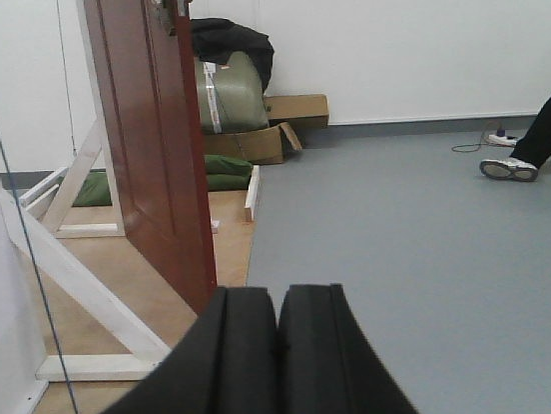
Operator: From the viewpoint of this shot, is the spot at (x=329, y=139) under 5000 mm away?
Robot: yes
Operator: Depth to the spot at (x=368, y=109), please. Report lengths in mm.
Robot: 3627 mm
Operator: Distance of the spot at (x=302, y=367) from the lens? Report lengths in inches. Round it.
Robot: 4 in
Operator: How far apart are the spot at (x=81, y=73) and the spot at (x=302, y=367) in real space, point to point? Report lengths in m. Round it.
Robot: 3.32 m
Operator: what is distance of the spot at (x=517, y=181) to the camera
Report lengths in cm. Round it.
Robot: 270 cm
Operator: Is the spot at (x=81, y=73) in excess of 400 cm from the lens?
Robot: no
